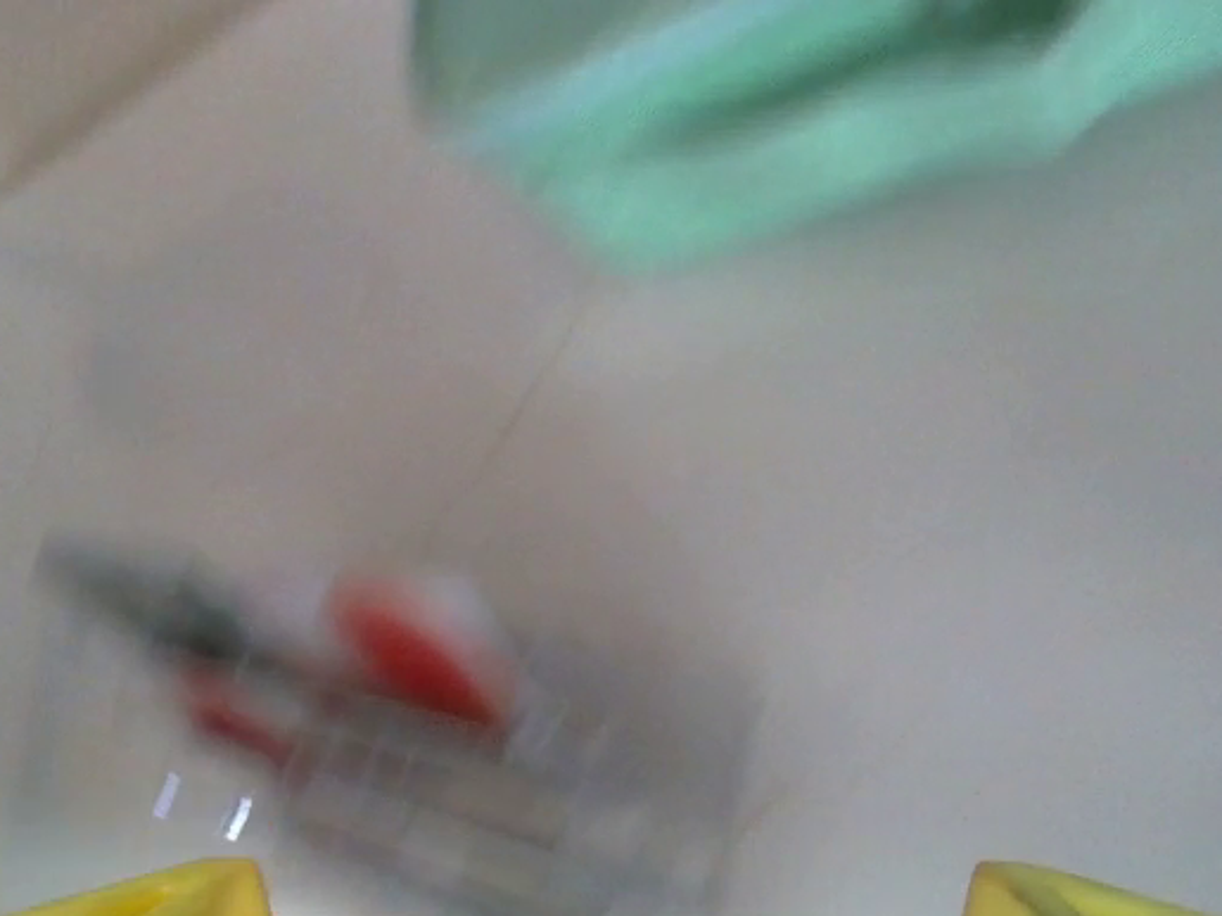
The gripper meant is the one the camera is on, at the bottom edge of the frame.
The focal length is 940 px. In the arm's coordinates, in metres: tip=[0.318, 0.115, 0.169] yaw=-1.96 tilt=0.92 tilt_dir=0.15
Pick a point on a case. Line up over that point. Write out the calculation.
Case: at (800, 107)
Where the gripper would land: (994, 867)
Error right in the image: about -0.012 m
Error up in the image: about 0.180 m
Image right, in the arm's axes = (cos(yaw), sin(yaw)) = (cos(-1.96), sin(-1.96)) = (-0.379, -0.925)
Image up, in the arm's axes = (-sin(yaw), cos(yaw)) = (0.925, -0.379)
Move = error right * image right + error up * image up = -0.012 * (-0.379, -0.925) + 0.180 * (0.925, -0.379) = (0.171, -0.057) m
New position = tip + move = (0.318, 0.115) + (0.171, -0.057) = (0.489, 0.058) m
Distance to move = sqrt(0.171^2 + (-0.057)^2) = 0.180 m
Lined up before the move (within 0.02 m)? 0.180 >= 0.02, so no
